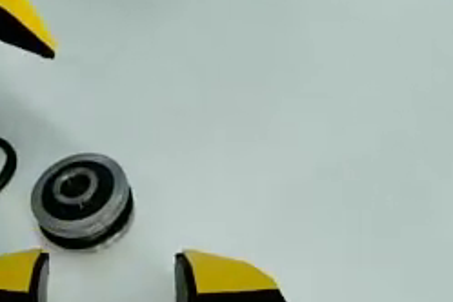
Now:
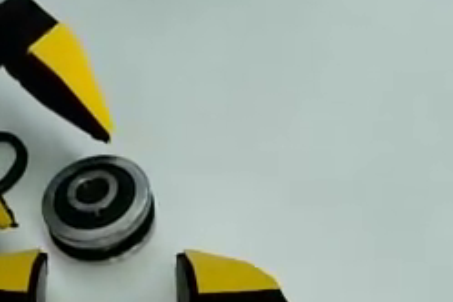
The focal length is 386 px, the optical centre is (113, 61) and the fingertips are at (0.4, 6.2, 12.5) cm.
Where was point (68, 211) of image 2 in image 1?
[54, 205]
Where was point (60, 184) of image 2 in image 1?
[47, 181]
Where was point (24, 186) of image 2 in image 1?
[14, 185]
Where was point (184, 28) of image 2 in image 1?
[160, 28]
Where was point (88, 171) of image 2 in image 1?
[71, 169]
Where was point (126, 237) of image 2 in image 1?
[108, 226]
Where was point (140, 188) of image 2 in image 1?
[119, 181]
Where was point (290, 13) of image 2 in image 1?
[263, 10]
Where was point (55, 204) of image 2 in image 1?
[42, 199]
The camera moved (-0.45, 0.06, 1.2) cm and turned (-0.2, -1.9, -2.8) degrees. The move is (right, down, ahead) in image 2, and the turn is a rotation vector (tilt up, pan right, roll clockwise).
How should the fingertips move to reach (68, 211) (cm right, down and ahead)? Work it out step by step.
In image 1: (54, 205)
Lens distortion: large, but it has little effect on this depth
Without the rotation = (54, 205) rotated by (0.2, 1.9, 2.8) degrees = (60, 200)
Parallax in y = 200 - 211 = -11 px
Pixels from centre = 200 - 61 = 139 px
Depth = (focal length * move down - pixels from centre * move ahead) / parallax = (386 * 0.06 - 139 * 1.2) / (-11) = (23.16 - 166.8) / (-11) = -143.64 / (-11) = 13.1 cm
Right of the camera ~ -1.6 cm
Down from the camera ~ 5.4 cm
From the fingertips = (right, down, depth) - fingertips = (-1.6, 5.4, 13.1) - (0.4, 6.2, 12.5) = (-2.0, -0.8, 0.6) cm
Is that point where the fingertips would close? maybe
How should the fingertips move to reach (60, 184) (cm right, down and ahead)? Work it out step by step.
In image 1: (47, 181)
Lens distortion: small
Without the rotation = (47, 181) rotated by (0.2, 1.9, 2.8) degrees = (54, 176)
Parallax in y = 176 - 184 = -8 px, too small to triangulate
Depth by eye ~ 14.4 cm
Right of the camera ~ -2.0 cm
Down from the camera ~ 4.8 cm
From the fingertips = (right, down, depth) - fingertips = (-2.0, 4.8, 14.4) - (0.4, 6.2, 12.5) = (-2.4, -1.4, 1.9) cm
Is that point where the fingertips would close? no
